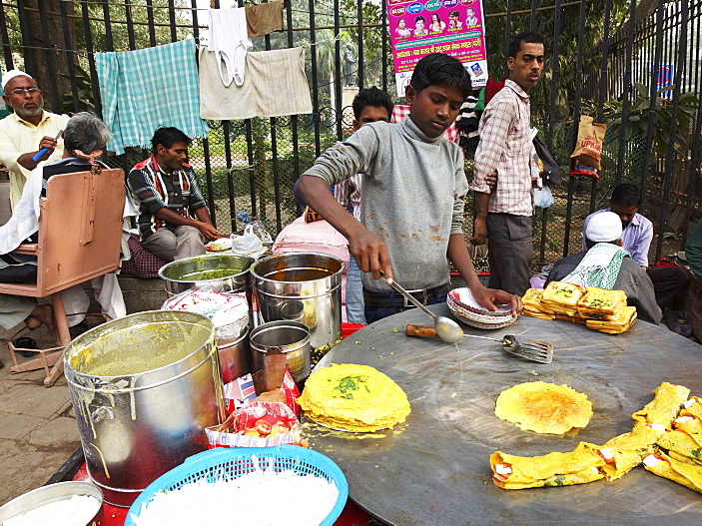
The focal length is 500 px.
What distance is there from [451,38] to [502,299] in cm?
306

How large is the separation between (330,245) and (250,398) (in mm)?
1566

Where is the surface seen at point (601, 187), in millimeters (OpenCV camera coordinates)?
(4713, -1426, 9049)

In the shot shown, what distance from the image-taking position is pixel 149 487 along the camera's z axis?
44.7 inches

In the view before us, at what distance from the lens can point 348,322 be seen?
8.07ft

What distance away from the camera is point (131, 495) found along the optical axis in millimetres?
1273

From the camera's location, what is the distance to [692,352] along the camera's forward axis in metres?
1.73

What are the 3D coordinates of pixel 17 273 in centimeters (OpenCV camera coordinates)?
(-237, 8, 383)

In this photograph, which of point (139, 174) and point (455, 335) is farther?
point (139, 174)

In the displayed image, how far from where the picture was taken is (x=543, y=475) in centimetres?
113

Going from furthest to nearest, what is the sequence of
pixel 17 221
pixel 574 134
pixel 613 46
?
pixel 613 46
pixel 574 134
pixel 17 221

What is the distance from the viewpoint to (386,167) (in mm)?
2215

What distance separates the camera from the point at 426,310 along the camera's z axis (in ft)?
6.21

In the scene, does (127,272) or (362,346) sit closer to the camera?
(362,346)

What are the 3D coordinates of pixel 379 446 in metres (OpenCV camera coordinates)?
(0.08, 0.49, 1.32)

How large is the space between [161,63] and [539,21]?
25.3 feet

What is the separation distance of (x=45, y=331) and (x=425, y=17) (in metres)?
4.43

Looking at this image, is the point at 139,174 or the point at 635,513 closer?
the point at 635,513

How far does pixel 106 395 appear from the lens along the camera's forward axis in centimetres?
115

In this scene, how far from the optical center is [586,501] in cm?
110

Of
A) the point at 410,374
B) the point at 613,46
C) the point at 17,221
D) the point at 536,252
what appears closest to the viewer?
the point at 410,374

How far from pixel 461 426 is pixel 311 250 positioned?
5.69ft

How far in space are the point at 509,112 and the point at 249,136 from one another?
257 cm
